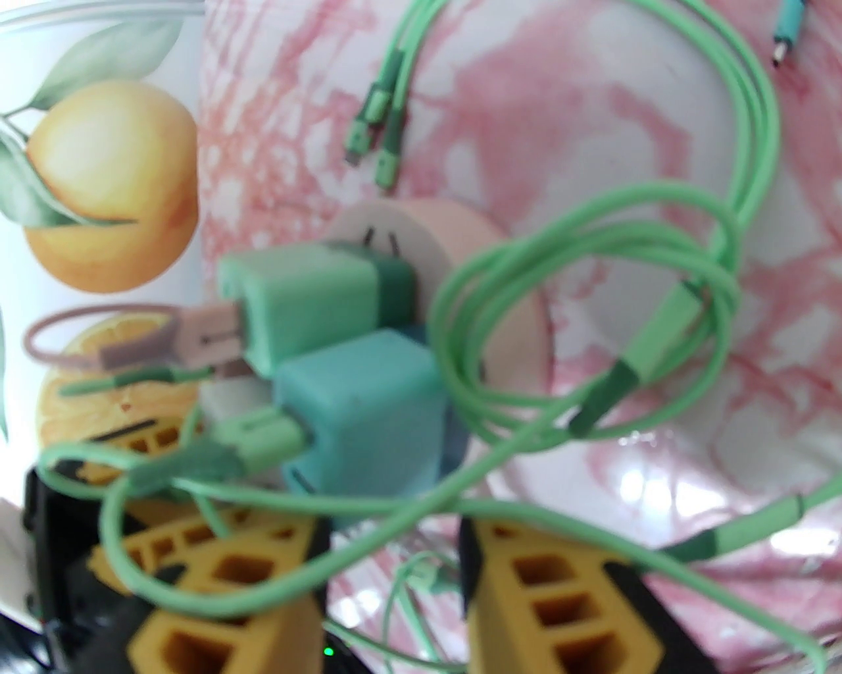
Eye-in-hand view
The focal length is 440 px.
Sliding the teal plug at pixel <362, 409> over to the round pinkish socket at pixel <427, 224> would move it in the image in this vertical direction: up.
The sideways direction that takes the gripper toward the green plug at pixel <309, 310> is left.
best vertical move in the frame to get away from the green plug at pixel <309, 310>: down
